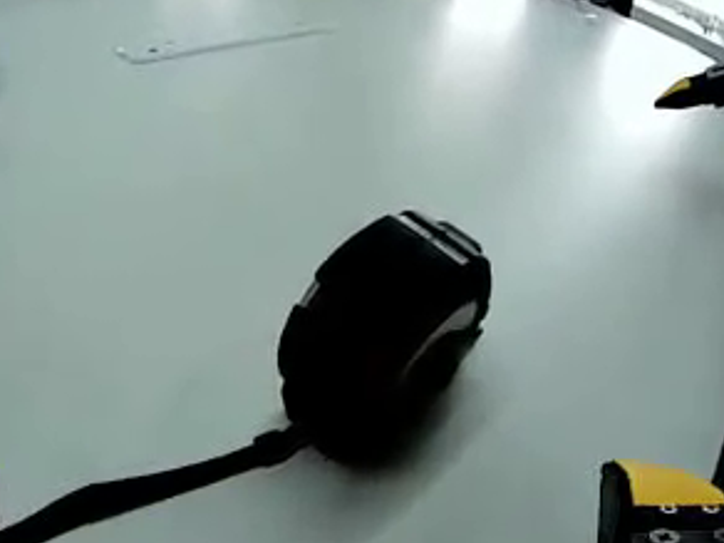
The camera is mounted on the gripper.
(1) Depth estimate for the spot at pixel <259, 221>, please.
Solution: 0.312 metres.
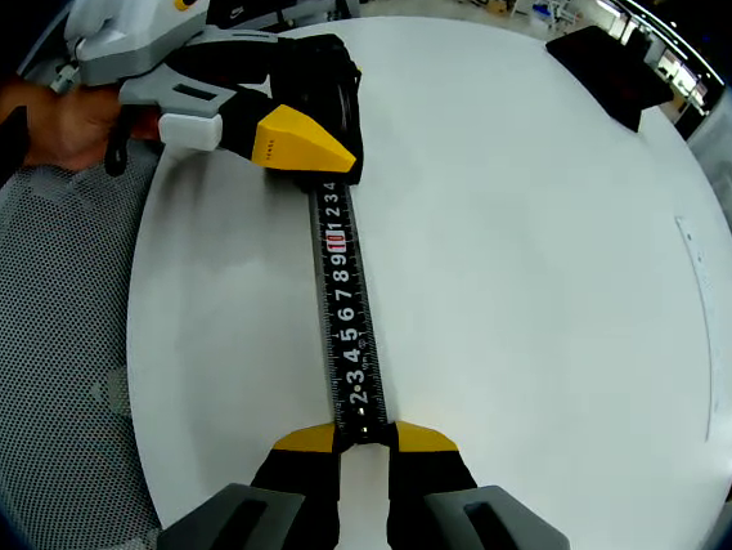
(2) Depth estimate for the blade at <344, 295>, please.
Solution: 0.122 metres.
